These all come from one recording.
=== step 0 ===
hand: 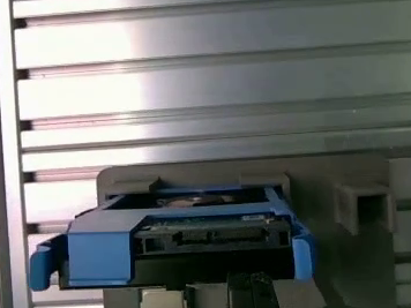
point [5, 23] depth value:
13.8 inches
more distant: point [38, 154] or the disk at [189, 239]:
Point [38, 154]
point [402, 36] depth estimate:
13.0 inches
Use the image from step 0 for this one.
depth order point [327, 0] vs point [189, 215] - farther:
Point [327, 0]
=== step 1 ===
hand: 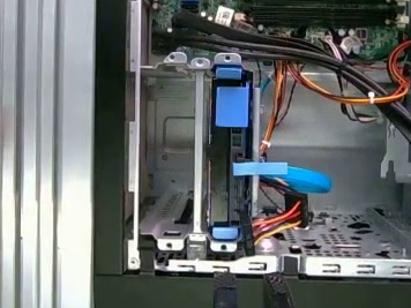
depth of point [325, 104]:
17.6 inches
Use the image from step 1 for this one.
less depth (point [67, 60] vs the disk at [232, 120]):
The disk at [232, 120]
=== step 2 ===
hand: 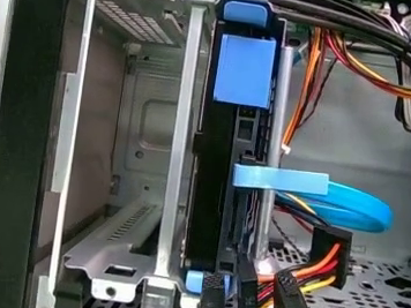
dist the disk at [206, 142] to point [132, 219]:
4.4 inches
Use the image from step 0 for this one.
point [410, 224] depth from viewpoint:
13.4 inches
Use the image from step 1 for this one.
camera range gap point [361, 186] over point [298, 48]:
3.5 inches
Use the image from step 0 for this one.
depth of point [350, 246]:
13.4 inches
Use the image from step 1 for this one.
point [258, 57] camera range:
14.1 inches
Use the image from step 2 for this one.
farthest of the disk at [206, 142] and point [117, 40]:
Point [117, 40]
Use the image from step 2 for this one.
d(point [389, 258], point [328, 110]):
4.6 inches
